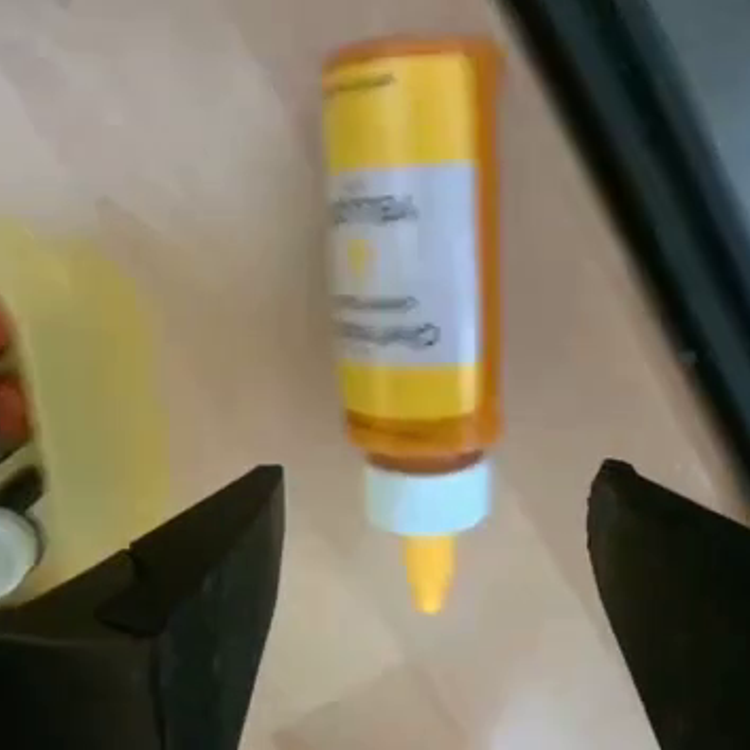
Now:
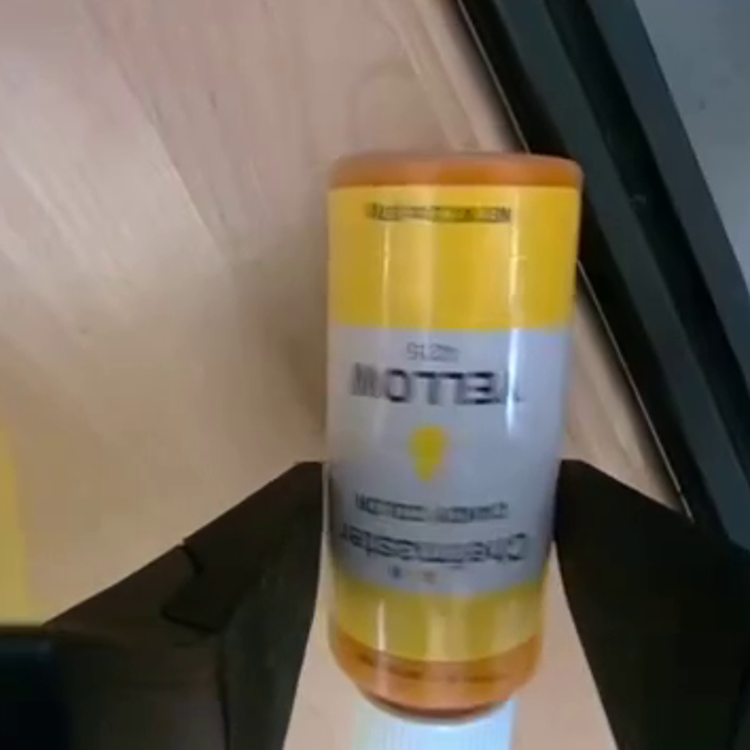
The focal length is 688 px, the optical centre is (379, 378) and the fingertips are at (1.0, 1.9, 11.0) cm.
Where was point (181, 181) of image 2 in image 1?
[268, 78]
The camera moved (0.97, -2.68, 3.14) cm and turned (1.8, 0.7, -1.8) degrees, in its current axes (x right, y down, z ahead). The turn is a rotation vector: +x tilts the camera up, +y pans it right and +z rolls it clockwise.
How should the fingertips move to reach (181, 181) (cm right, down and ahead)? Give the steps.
Same point in image 1: (268, 78)
Lens distortion: small
With the camera's turn undone = (268, 78) rotated by (-1.8, -0.7, 1.8) degrees = (270, 99)
Disparity in x = 270 - 181 = 89 px
Pixels from centre = 270 - 379 = -109 px
Depth = (focal length × move right - pixels from centre × move ahead) / disparity = (688 × 0.97 - (-109) × 3.14) / 89 = (667.36 - (-342.26)) / 89 = 1009.62 / 89 = 11.3 cm
Right of the camera = (x - centre x) × depth / focal length = (181 - 379) × 11.3 / 688 = -3.3 cm
Down from the camera = (y - centre y) × depth / focal length = (181 - 378) × 11.3 / 688 = -3.2 cm
Offset = (right, down, depth) - fingertips = (-3.3, -3.2, 11.3) - (1.0, 1.9, 11.0) = (-4.3, -5.1, 0.3) cm
Would closing now pinch that exact spot? no
